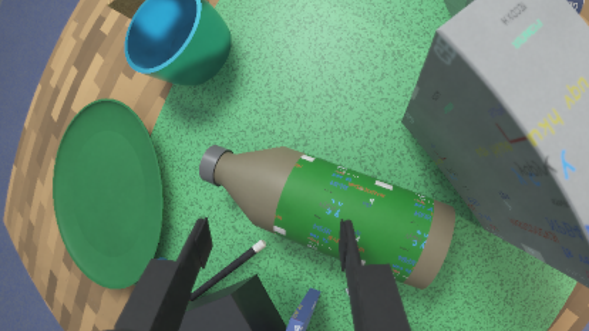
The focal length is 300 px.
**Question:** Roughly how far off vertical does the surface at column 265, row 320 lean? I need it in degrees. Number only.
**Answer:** 0

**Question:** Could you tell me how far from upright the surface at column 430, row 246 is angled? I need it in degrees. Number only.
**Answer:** 82

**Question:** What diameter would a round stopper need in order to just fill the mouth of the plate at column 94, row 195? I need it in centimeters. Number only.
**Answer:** 21.4

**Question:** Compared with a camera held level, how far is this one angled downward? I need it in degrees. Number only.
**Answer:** 74

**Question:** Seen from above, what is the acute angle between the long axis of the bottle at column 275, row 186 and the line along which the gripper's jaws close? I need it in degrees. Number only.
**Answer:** 19

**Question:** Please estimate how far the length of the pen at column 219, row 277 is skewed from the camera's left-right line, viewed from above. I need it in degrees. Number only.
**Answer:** 38

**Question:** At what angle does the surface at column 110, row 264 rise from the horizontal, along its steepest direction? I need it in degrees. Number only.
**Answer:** 14

